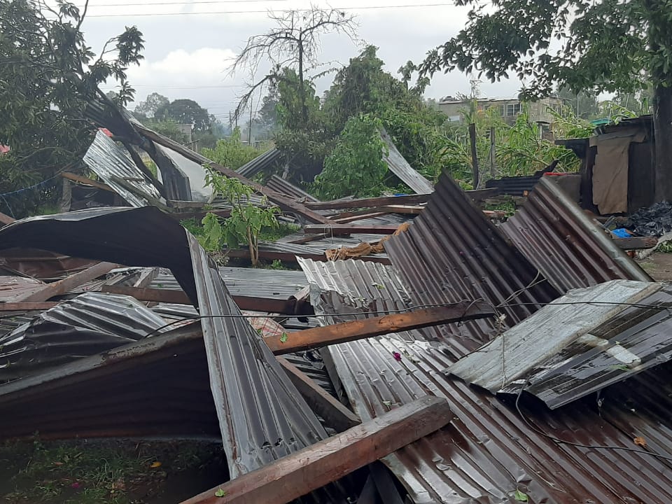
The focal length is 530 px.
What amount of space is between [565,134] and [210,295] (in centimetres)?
1258

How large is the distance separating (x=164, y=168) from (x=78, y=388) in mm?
9908

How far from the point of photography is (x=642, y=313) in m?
2.89

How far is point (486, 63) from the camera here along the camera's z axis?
30.7 ft

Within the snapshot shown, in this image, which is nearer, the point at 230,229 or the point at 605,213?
the point at 230,229

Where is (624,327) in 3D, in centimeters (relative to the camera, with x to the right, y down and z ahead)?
(148, 39, 282)

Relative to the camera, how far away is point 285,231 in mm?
9134

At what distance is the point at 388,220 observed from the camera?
29.5 feet

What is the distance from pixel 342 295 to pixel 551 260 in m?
1.61

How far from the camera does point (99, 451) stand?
3.13 meters

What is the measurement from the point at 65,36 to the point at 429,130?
9291mm

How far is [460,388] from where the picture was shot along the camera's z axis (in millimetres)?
2885

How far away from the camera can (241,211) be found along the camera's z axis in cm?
717

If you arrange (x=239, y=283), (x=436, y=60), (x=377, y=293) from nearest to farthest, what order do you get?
(x=377, y=293), (x=239, y=283), (x=436, y=60)

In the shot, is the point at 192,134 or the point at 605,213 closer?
the point at 605,213

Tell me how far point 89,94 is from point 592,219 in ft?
37.0

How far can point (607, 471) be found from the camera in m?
2.18

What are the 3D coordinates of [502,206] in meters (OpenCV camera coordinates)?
(3.21, -0.87, 10.43)

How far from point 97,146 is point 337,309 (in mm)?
8301

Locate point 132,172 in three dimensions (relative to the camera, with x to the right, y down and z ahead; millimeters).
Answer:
(-4192, -1636, 10602)

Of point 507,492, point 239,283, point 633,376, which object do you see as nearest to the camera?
point 507,492

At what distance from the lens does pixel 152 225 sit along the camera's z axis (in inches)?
110
